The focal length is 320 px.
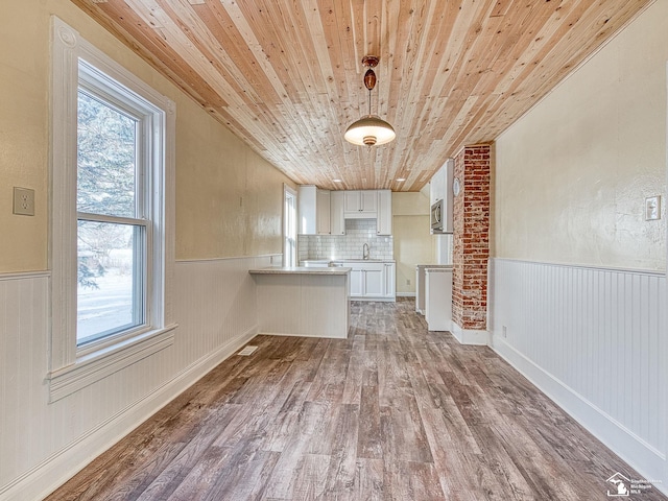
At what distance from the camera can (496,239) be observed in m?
3.78

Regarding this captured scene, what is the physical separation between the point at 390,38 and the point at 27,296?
7.71 ft

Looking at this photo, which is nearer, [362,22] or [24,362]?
[24,362]

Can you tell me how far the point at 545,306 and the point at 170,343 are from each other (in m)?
3.10

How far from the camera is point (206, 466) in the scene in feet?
5.73

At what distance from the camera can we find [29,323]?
4.88 ft

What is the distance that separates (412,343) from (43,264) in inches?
142

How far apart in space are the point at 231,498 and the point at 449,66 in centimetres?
289

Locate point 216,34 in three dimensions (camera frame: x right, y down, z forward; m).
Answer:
(-0.70, -1.29, 1.92)

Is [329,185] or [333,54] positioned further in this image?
[329,185]

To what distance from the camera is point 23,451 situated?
57.1 inches

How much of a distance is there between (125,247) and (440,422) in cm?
247

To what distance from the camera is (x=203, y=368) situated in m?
3.01

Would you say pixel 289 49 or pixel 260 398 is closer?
pixel 289 49

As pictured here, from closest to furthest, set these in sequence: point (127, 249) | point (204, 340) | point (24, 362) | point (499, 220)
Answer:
point (24, 362), point (127, 249), point (204, 340), point (499, 220)

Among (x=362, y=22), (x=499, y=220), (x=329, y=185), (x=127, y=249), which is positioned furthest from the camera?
(x=329, y=185)

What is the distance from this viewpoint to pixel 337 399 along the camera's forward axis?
2.53 m

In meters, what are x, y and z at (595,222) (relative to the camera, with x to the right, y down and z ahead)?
(1.72, -0.18, 2.11)

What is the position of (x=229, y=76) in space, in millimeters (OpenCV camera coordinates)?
(-787, -1304, 2396)

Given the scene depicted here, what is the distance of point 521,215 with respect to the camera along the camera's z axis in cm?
316

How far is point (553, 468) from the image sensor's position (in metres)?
1.73

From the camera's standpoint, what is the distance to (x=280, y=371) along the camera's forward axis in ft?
10.2

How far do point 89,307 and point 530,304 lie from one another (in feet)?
11.3
